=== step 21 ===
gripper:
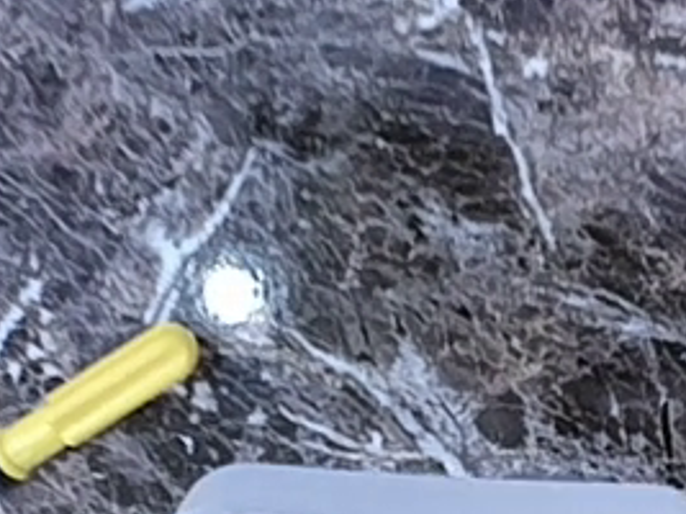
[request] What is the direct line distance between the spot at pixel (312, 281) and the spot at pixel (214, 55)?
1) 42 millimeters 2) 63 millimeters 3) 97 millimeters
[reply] 3
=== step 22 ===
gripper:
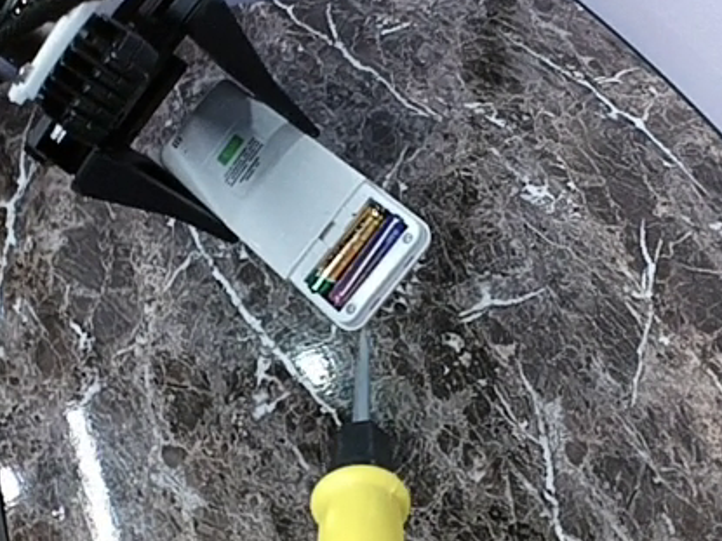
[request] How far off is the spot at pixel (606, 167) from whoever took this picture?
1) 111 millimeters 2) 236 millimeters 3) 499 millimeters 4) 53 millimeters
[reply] 3
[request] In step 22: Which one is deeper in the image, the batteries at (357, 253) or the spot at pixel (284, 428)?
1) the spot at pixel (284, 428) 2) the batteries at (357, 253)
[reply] 1
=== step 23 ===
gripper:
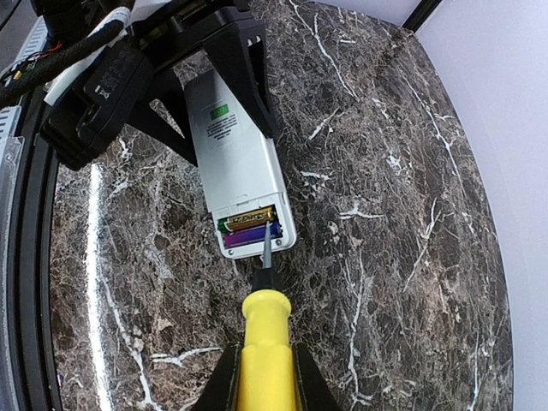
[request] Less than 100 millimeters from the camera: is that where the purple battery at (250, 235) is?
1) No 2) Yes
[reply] 1
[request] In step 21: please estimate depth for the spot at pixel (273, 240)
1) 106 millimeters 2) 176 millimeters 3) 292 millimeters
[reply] 3
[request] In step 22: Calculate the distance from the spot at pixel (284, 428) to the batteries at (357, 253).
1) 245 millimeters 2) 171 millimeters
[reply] 2
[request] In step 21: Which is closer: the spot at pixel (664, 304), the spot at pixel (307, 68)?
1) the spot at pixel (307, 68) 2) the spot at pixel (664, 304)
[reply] 2
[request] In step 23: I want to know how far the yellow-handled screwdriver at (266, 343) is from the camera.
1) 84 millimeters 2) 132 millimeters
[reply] 1
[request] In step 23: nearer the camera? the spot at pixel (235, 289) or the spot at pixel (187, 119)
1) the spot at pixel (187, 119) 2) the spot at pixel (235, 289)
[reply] 1
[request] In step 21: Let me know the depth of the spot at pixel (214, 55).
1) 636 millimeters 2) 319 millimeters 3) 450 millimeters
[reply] 2
